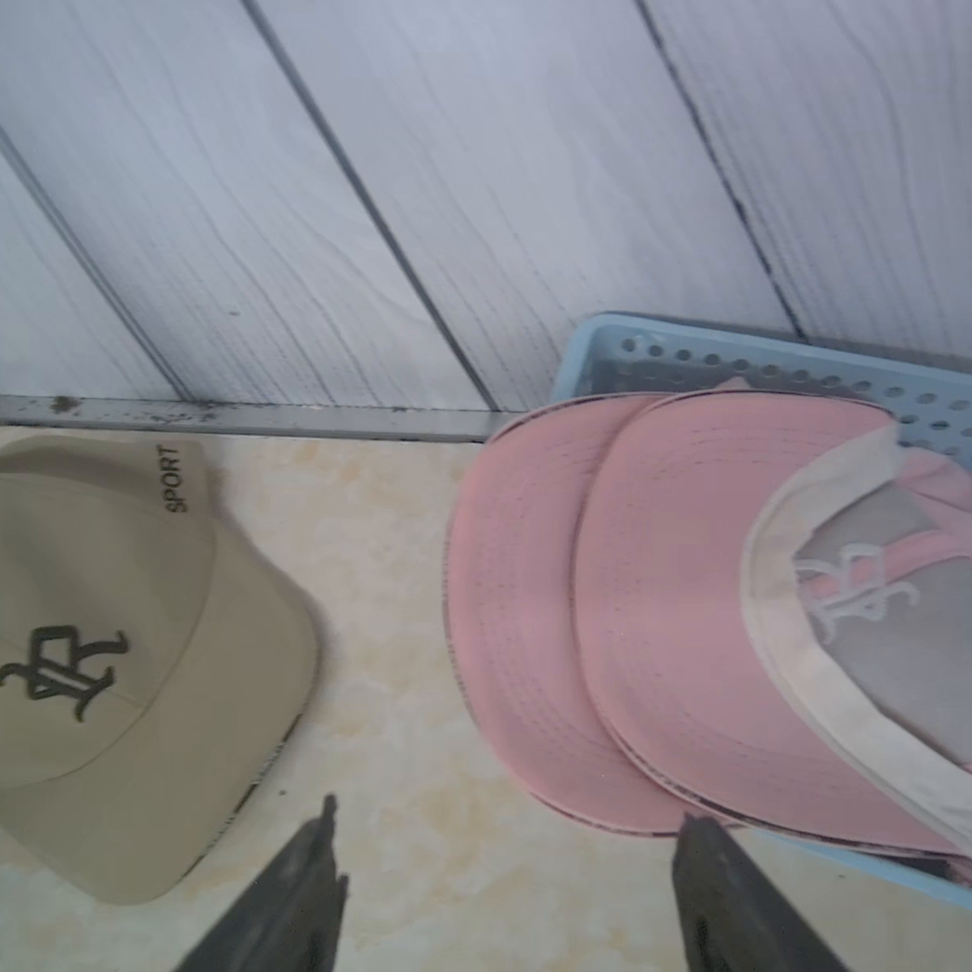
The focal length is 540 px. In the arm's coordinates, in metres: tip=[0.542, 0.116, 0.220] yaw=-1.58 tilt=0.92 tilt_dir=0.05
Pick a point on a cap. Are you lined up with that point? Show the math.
Cap: at (40, 639)
Where the gripper would land if lowered straight down: (547, 812)
Gap right in the picture ≈ -0.222 m
Gap up in the picture ≈ 0.064 m
Picture right, in the arm's axes = (cos(yaw), sin(yaw)) = (cos(-1.58), sin(-1.58)) = (-0.009, -1.000)
Picture up, in the arm's axes = (-sin(yaw), cos(yaw)) = (1.000, -0.009)
Move = gap right * picture right + gap up * picture up = -0.222 * (-0.009, -1.000) + 0.064 * (1.000, -0.009) = (0.066, 0.221) m
Target = tip + move = (0.542, 0.116) + (0.066, 0.221) = (0.608, 0.337) m
Length of the move = sqrt(0.066^2 + 0.221^2) = 0.231 m
Lined up (within 0.02 m)? 0.231 >= 0.02, so no
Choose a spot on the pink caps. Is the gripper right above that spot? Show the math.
Pink caps: at (713, 607)
Where the gripper would land if lowered straight down: (547, 812)
Gap right in the picture ≈ 0.070 m
Gap up in the picture ≈ 0.070 m
Picture right, in the arm's axes = (cos(yaw), sin(yaw)) = (cos(-1.58), sin(-1.58)) = (-0.009, -1.000)
Picture up, in the arm's axes = (-sin(yaw), cos(yaw)) = (1.000, -0.009)
Move = gap right * picture right + gap up * picture up = 0.070 * (-0.009, -1.000) + 0.070 * (1.000, -0.009) = (0.069, -0.071) m
Target = tip + move = (0.542, 0.116) + (0.069, -0.071) = (0.611, 0.045) m
Length of the move = sqrt(0.069^2 + (-0.071)^2) = 0.099 m
Lined up (within 0.02 m)? 0.099 >= 0.02, so no
